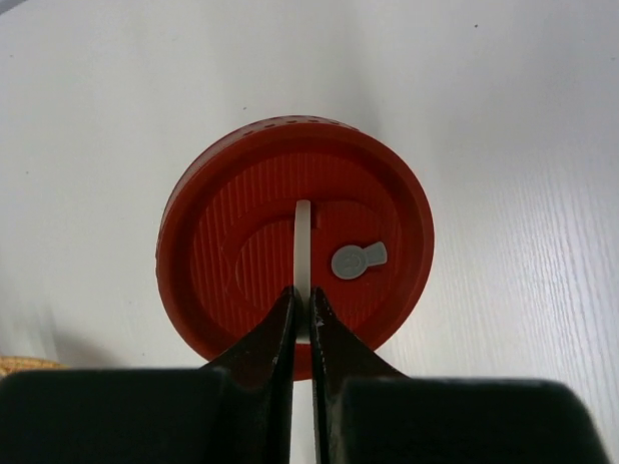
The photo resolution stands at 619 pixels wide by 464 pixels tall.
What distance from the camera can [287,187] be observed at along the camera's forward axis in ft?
0.491

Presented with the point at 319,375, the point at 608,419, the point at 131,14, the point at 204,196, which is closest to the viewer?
the point at 319,375

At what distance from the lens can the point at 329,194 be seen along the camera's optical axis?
152mm

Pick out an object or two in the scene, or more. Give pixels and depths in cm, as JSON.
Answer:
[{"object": "red lid", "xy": [212, 236], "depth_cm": 15.5}]

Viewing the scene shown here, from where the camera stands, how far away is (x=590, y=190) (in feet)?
0.822

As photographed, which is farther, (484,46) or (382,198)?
(484,46)

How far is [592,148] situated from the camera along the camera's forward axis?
0.813ft

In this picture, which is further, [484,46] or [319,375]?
[484,46]

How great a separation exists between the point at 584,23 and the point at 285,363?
0.940 ft

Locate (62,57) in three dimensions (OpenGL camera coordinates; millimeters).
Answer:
(-245, 173, -389)

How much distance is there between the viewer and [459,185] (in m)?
0.278

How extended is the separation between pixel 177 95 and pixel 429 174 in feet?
0.746

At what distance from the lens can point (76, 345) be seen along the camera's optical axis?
16.94 inches

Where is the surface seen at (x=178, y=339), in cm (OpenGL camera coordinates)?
(-12.7, -10.4, -38.0)

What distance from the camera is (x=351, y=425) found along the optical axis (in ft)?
0.108

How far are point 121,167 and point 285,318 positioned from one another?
333mm

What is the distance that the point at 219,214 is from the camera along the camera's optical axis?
15.2 cm

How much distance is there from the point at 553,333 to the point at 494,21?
8.47 inches
